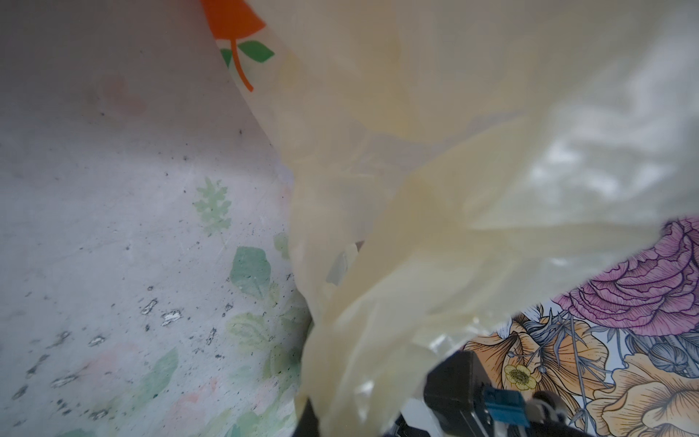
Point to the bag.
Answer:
(416, 151)

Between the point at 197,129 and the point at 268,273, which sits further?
the point at 268,273

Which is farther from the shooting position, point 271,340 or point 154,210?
point 271,340

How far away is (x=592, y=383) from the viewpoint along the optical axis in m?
0.56

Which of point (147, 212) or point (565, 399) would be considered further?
point (565, 399)

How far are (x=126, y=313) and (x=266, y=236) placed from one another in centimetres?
9.1

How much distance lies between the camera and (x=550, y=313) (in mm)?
608

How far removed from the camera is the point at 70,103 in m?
0.10

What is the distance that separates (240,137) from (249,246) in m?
0.07

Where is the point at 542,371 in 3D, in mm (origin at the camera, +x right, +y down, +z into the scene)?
(507, 377, 613)

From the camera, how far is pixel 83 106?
103mm

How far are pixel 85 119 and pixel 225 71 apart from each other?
68mm

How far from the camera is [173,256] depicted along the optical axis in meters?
0.15

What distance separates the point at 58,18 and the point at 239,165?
0.09m

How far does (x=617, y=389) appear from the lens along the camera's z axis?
536mm

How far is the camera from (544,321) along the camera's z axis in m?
0.61

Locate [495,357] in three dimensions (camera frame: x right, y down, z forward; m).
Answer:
(0.427, 0.378, 0.675)

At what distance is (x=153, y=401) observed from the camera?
16.2 cm
